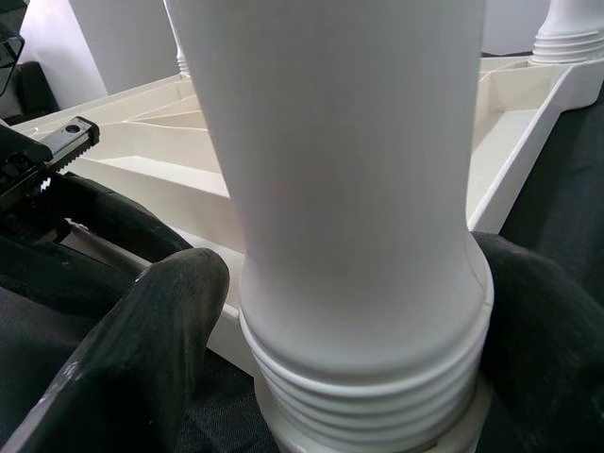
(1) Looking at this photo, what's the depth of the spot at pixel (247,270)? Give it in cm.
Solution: Roughly 6.9 cm.
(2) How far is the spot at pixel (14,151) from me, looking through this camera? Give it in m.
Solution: I'd say 0.142 m.
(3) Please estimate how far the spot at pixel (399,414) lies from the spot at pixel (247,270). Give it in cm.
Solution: I'd say 3.5 cm.
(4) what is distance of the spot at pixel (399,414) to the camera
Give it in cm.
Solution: Looks like 6.1 cm.
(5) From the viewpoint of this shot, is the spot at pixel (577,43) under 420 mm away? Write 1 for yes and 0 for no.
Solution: 1
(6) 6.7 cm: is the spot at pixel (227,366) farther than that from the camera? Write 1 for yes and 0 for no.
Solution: 1
